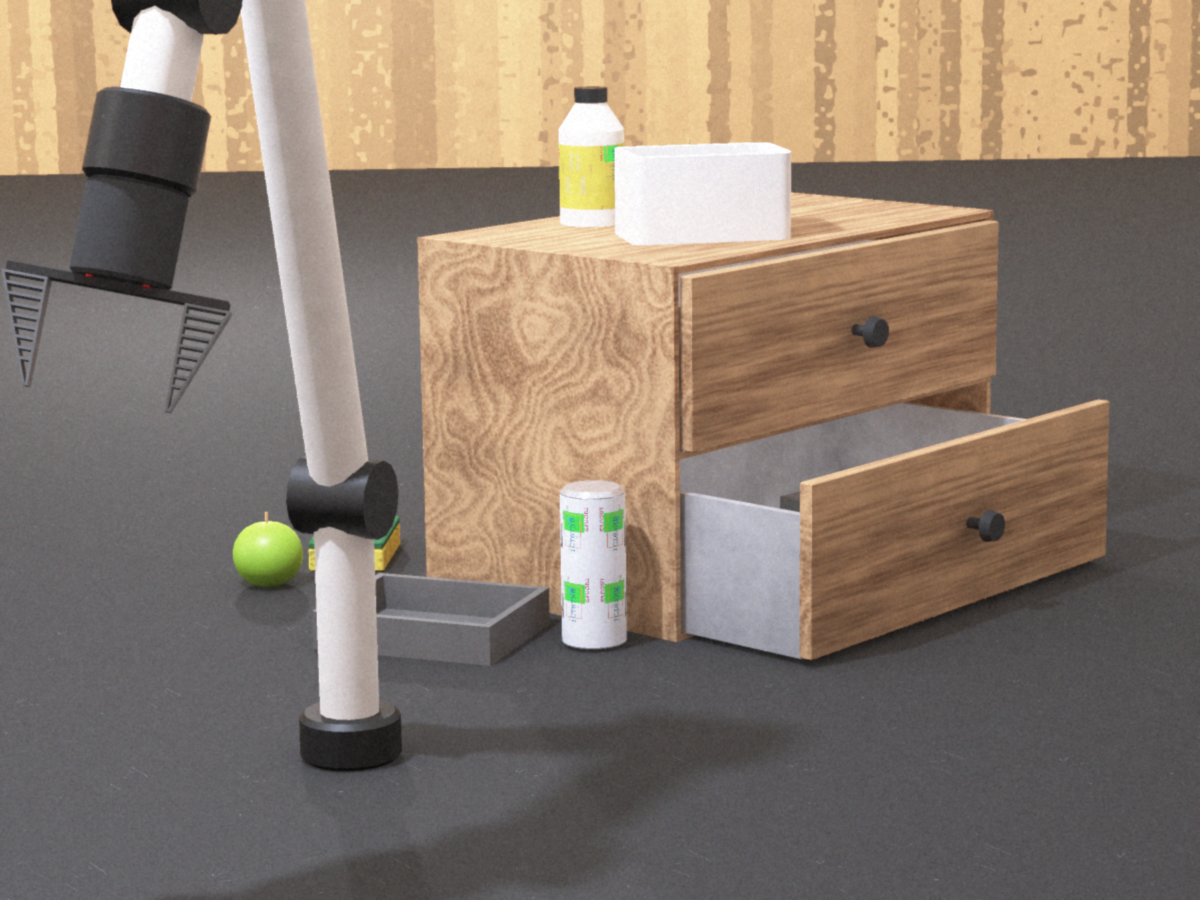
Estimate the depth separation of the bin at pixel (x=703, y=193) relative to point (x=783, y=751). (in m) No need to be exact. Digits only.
0.4
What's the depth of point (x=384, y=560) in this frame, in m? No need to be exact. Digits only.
2.5
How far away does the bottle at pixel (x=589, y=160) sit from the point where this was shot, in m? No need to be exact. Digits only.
2.5
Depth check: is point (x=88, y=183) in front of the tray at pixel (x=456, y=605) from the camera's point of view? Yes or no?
Yes
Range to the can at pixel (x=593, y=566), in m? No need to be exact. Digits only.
2.2
